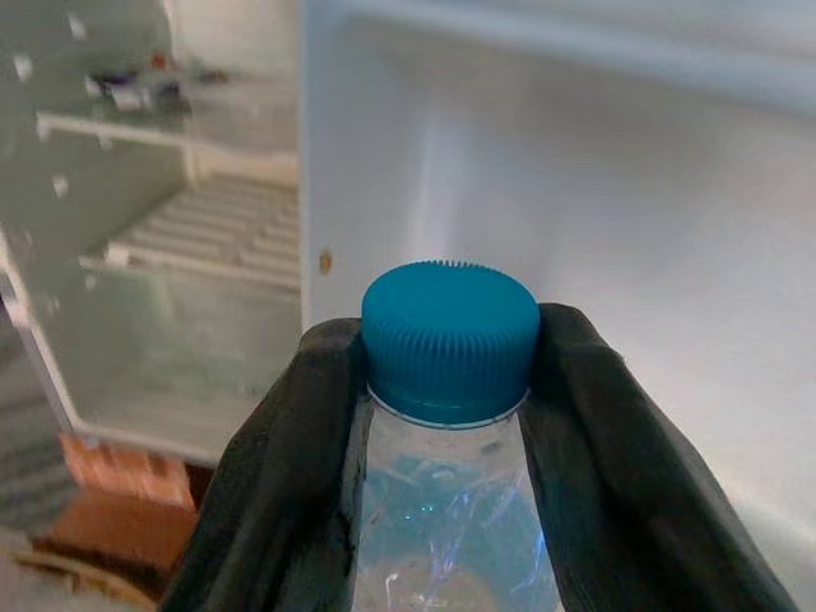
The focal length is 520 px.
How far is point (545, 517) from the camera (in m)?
0.081
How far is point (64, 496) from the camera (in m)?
0.891
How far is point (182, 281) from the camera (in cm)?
63.4
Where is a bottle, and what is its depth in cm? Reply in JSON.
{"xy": [451, 541], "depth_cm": 10.3}
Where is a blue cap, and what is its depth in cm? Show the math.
Location: (449, 328)
Opposite edges: (365, 343), (534, 343)
Span in pixels = 534 − 365 = 169 px
Real span ≈ 2.7 cm
Depth = focal length × real span / span in pixels = 520 × 2.7 / 169 = 8.3 cm
